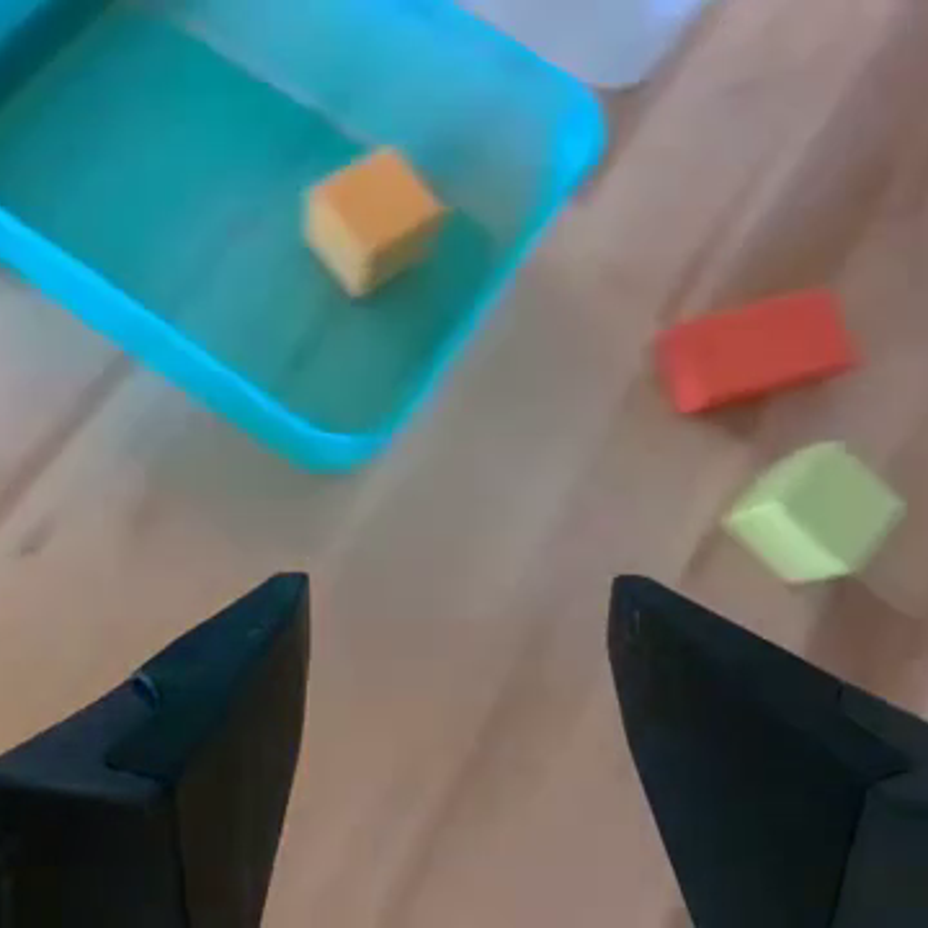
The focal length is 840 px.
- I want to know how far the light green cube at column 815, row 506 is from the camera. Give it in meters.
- About 0.245 m from the camera.
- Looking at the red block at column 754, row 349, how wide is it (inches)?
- Looks like 1.2 in.
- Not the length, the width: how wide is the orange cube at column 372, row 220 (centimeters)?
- My estimate is 4.4 cm.
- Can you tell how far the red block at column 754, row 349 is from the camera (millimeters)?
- I'd estimate 273 mm.
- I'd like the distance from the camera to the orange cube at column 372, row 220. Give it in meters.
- 0.255 m.
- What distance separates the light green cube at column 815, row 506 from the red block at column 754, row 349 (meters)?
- 0.058 m
